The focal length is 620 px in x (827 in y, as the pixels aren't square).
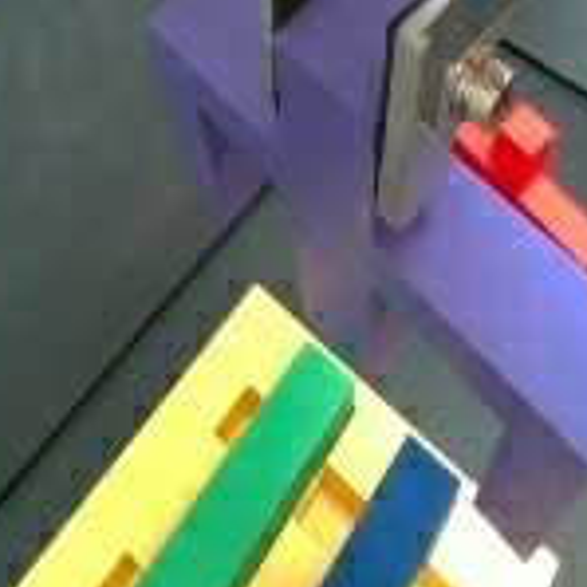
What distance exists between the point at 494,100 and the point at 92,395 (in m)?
0.401

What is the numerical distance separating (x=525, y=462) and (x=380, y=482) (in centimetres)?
18.4

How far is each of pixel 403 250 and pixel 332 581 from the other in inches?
7.75

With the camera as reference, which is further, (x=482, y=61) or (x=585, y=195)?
(x=585, y=195)

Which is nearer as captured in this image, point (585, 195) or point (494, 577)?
point (494, 577)

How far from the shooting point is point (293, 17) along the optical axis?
0.152 meters

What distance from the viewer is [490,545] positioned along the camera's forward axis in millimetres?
353

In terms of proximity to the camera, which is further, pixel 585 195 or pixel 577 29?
pixel 577 29

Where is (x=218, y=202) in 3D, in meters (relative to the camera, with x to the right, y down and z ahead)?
(-0.031, -0.028, 0.254)

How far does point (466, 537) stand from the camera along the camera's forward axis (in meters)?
0.355

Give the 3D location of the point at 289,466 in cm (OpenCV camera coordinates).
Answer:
(-0.2, 7.2, 34.6)

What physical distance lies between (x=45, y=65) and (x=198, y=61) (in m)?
0.276

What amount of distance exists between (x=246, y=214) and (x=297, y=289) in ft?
0.240

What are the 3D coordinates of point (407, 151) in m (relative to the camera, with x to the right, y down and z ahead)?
(0.024, -0.023, 0.129)

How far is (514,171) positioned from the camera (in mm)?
441

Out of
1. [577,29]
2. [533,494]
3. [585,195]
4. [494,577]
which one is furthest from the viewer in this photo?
[577,29]

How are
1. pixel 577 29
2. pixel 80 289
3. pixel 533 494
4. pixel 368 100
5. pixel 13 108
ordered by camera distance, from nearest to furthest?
pixel 368 100 → pixel 533 494 → pixel 13 108 → pixel 80 289 → pixel 577 29

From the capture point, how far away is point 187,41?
20.1cm

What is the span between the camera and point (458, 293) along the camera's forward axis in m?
0.158

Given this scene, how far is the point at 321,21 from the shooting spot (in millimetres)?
148

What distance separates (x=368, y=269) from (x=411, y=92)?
0.200ft

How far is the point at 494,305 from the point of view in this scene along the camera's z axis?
0.512 feet

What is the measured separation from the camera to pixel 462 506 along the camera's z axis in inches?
14.32
